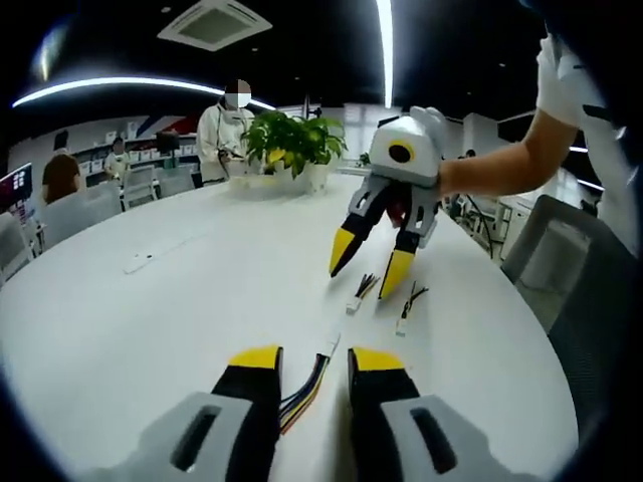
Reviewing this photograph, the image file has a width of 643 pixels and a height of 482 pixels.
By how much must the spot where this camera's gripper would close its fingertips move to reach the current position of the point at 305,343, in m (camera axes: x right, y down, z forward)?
(-0.008, 0.025, 0.033)

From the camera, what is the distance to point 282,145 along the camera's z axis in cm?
62.0

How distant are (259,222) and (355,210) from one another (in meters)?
0.272

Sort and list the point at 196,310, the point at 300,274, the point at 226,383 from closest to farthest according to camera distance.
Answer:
the point at 226,383
the point at 196,310
the point at 300,274

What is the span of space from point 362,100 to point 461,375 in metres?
5.760

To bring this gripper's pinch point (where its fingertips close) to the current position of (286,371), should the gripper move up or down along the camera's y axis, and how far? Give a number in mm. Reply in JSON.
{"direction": "down", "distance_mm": 36}

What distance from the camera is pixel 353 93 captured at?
4.037 meters

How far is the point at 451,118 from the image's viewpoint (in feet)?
12.318

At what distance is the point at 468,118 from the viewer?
336.5 centimetres

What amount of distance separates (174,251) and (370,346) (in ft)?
1.065

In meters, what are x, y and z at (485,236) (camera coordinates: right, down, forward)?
(2.595, -0.201, 2.547)

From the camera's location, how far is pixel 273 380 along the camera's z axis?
7.5 cm

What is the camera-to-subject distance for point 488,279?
0.248 m

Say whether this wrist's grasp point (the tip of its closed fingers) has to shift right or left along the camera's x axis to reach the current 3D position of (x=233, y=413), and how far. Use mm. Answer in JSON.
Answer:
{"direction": "left", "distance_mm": 25}

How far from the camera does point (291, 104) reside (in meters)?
4.621

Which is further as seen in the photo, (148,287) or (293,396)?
(148,287)

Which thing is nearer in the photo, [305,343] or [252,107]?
[305,343]

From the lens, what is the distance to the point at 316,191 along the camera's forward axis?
2.399 ft

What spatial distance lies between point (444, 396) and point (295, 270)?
0.214 metres

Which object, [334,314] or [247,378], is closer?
[247,378]

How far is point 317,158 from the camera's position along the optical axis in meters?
0.687

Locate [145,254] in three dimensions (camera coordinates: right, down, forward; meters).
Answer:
(-0.302, 0.009, 0.278)

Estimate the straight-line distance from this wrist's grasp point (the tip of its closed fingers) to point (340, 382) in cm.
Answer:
4.4

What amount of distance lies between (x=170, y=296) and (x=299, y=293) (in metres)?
0.150

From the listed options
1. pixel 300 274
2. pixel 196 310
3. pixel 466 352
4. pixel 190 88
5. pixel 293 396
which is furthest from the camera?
pixel 190 88

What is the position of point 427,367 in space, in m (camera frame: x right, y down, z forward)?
(0.085, 0.092, 0.131)

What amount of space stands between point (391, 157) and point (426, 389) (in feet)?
0.676
